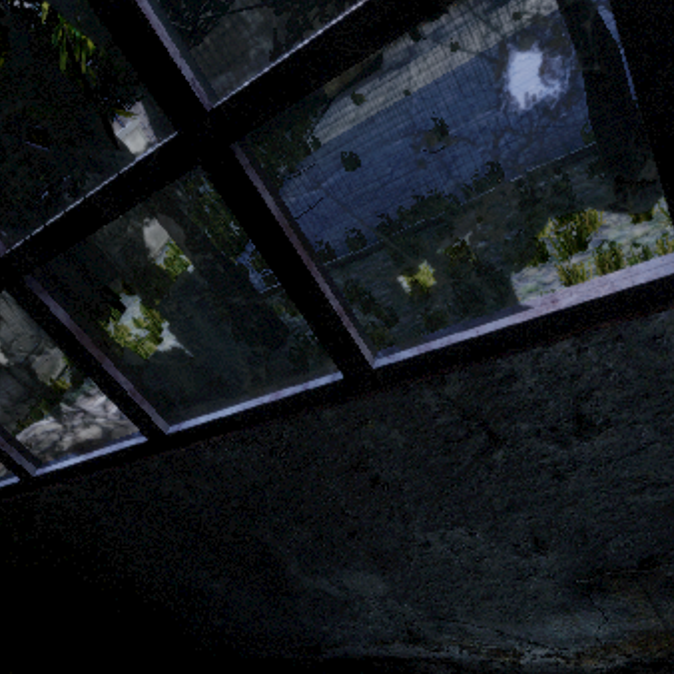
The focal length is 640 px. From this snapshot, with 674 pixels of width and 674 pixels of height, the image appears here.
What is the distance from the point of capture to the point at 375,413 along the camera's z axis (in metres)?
2.90

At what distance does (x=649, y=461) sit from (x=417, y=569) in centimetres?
142

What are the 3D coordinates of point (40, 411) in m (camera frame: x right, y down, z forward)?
(-7.22, 1.82, 14.88)

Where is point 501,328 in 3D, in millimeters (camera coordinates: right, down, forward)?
(620, -17, 2544)

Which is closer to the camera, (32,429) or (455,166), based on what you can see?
(32,429)

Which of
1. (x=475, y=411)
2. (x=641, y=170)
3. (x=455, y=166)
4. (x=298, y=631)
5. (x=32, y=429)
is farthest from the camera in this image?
(x=455, y=166)

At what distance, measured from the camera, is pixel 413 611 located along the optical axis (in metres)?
3.83

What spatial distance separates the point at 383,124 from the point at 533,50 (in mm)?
3977

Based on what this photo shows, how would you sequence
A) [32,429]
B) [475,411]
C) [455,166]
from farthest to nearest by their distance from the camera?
1. [455,166]
2. [32,429]
3. [475,411]

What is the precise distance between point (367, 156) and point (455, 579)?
14235mm

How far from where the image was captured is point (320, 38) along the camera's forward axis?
209cm

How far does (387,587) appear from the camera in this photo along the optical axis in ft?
12.3

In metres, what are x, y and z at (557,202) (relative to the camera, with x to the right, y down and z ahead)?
(2.86, -1.69, 9.11)

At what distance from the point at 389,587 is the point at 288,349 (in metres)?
6.85

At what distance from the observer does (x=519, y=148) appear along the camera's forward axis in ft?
38.4

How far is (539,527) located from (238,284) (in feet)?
25.7

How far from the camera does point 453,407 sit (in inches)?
109

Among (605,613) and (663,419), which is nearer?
(663,419)

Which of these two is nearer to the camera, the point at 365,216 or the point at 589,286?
the point at 589,286

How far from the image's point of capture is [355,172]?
1611cm

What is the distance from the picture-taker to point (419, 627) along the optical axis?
12.9 ft

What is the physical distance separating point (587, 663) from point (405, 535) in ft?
4.88

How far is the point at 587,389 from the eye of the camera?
8.45 ft
